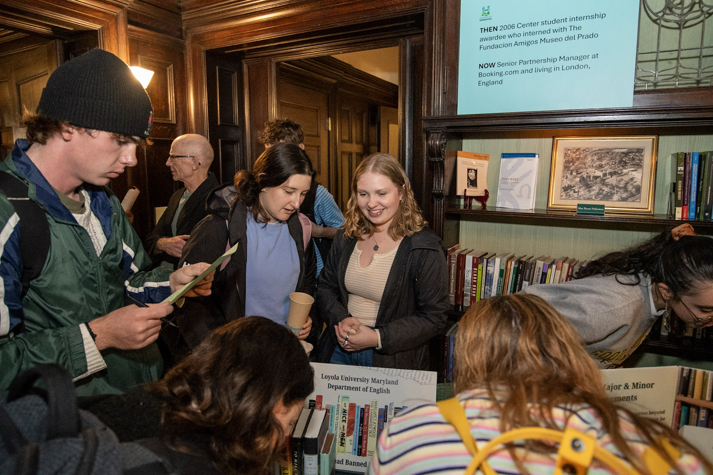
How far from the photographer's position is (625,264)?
1.58 metres

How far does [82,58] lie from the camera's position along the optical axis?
44.9 inches

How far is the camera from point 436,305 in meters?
1.76

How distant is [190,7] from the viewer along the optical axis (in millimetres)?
2994

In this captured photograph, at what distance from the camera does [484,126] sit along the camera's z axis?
2.08 metres

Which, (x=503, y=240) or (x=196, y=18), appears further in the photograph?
(x=196, y=18)

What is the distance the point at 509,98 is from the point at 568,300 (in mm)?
1054

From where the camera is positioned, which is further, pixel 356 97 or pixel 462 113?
pixel 356 97

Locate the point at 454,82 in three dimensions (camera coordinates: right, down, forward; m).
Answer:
(0.49, -0.77, 2.11)

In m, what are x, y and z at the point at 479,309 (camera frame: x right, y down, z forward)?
(0.27, 0.16, 0.92)

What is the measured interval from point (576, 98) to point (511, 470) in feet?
5.73

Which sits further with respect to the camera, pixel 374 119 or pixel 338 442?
pixel 374 119

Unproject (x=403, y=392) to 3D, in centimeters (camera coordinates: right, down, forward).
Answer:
(14, 47, 129)

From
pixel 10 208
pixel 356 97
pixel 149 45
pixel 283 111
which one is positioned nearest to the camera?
pixel 10 208

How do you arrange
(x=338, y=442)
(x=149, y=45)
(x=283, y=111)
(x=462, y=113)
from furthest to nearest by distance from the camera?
(x=283, y=111)
(x=149, y=45)
(x=462, y=113)
(x=338, y=442)

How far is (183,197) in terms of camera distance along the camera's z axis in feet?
9.04

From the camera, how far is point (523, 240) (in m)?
2.41

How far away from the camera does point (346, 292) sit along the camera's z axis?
1929 mm

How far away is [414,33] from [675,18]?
125cm

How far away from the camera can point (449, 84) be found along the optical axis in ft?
6.97

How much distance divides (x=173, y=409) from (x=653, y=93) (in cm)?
206

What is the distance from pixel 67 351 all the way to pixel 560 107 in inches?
80.3

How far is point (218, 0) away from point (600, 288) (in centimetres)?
285
